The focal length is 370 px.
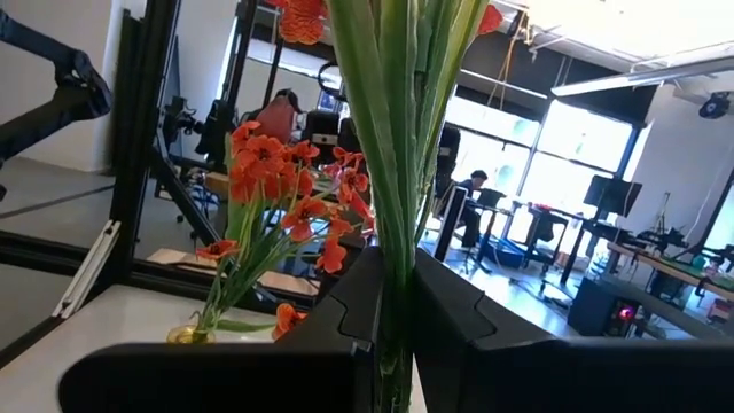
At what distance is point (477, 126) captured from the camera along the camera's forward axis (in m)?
4.82

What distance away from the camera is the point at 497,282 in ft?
14.10

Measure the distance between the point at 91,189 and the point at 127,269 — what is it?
12.277ft

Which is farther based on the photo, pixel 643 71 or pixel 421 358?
pixel 643 71

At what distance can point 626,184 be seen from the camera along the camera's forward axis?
368.8 centimetres

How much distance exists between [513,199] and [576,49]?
6.268 feet

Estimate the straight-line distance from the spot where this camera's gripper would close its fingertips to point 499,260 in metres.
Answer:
5.25

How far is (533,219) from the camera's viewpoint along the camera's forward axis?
496.3 centimetres

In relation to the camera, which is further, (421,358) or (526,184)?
(526,184)

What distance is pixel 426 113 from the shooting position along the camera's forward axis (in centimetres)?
10.2

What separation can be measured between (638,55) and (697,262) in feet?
7.22

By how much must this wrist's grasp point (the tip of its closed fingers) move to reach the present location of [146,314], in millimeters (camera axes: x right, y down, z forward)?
(-338, 148, 445)

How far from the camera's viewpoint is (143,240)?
2.102 ft

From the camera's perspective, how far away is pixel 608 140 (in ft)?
15.98

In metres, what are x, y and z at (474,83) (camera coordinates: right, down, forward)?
(1.373, -1.523, 4.739)

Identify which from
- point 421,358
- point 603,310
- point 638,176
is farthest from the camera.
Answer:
point 638,176

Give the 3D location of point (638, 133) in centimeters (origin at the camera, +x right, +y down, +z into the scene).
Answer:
(347.4, -88.8, 472.9)

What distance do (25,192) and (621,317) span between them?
5.15m

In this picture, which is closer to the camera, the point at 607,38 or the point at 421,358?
the point at 421,358

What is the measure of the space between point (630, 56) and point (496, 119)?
60.02 inches

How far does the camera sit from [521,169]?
193.61 inches

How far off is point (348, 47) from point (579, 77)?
5.57 metres

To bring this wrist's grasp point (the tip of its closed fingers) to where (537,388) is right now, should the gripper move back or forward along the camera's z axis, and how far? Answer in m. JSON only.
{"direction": "back", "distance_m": 0.066}

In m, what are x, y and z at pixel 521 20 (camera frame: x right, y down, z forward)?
(1.810, -2.134, 4.330)

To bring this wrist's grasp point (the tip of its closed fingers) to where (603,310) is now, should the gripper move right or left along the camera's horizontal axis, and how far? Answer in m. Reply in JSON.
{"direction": "right", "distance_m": 2.074}

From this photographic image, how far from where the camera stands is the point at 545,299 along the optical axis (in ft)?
13.53

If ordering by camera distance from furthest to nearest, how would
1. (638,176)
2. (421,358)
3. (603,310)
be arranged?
(638,176) > (603,310) > (421,358)
